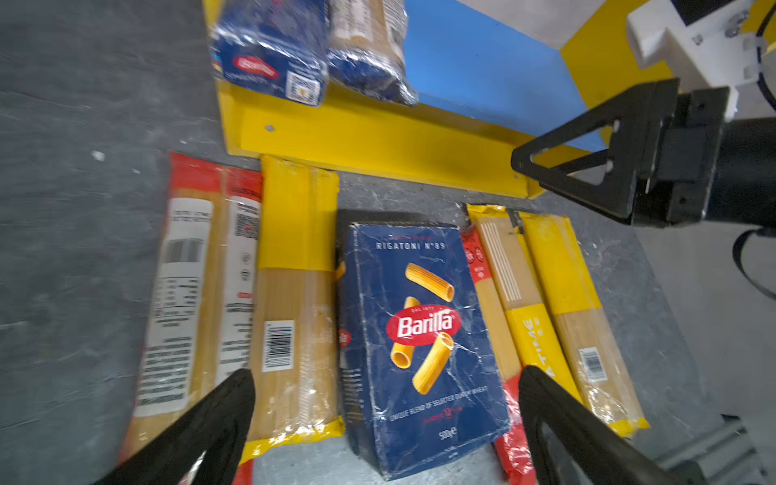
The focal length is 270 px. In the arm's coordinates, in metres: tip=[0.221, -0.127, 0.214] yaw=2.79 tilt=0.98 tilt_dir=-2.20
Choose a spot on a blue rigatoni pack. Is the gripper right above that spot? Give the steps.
Blue rigatoni pack: at (421, 381)
Spot straight below the gripper: (310, 383)
Gap right in the picture ≈ 0.094 m
Gap up in the picture ≈ 0.000 m
Picture right, in the arm's axes = (cos(yaw), sin(yaw)) = (cos(2.79), sin(2.79)) = (-0.939, 0.344)
Picture up, in the arm's axes = (-sin(yaw), cos(yaw)) = (-0.344, -0.939)
Move = gap right · picture right + gap up · picture up = 0.094 · (-0.939, 0.344) + 0.000 · (-0.344, -0.939) = (-0.088, 0.032) m
Target = tip + move = (0.221, -0.127) + (-0.088, 0.032) = (0.133, -0.095) m
Distance to move = √((-0.088)² + 0.032²) = 0.094 m
Lined up (within 0.02 m)? 0.094 ≥ 0.02, so no
